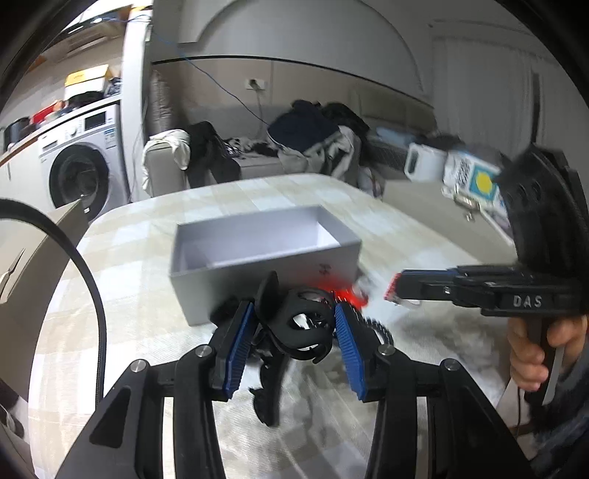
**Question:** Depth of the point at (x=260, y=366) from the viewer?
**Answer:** Close to 16.8 cm.

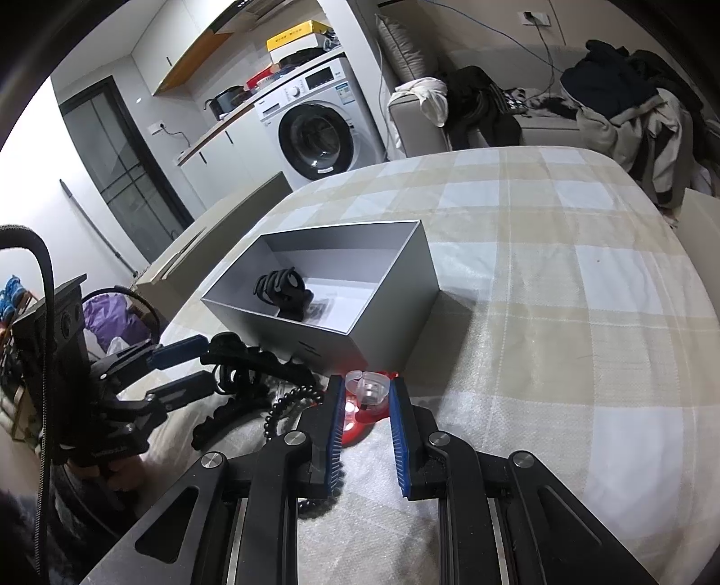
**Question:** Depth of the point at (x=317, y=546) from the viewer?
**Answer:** Close to 11.1 cm.

